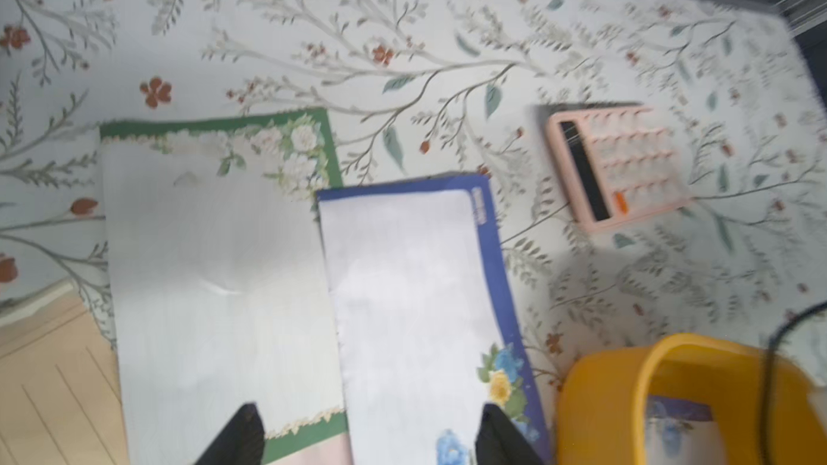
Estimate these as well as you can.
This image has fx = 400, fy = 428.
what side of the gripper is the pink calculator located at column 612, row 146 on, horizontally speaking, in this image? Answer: right
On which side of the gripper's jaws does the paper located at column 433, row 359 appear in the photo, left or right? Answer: right
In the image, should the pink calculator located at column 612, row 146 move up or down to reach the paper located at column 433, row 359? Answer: down
